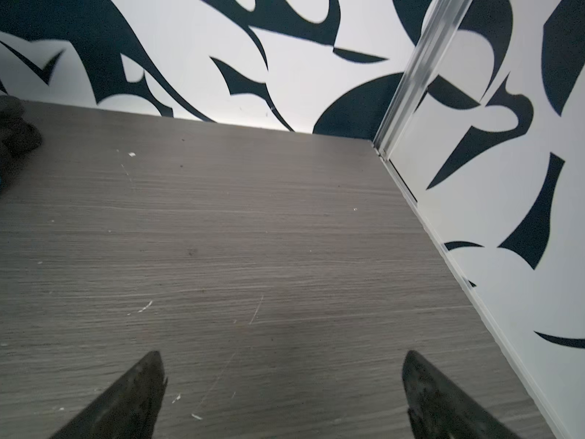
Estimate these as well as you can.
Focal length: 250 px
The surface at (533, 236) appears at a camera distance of 28.7 centimeters.
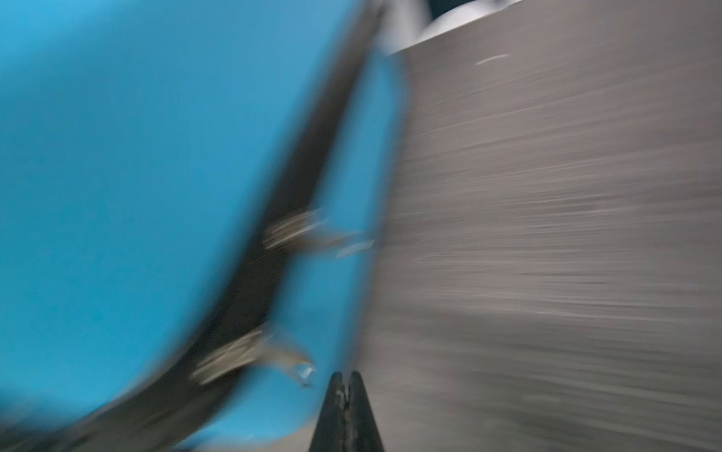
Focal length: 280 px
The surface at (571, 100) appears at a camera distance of 23.4 centimeters.
